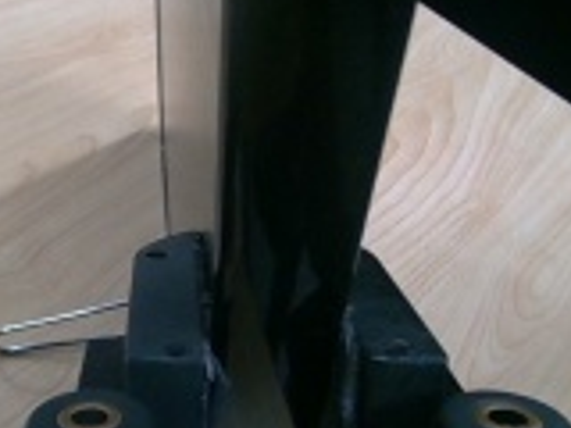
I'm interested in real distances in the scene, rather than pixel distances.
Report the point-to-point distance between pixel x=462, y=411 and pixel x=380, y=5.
39 mm
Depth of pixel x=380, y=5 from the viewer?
65 mm
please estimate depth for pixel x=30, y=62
418 mm
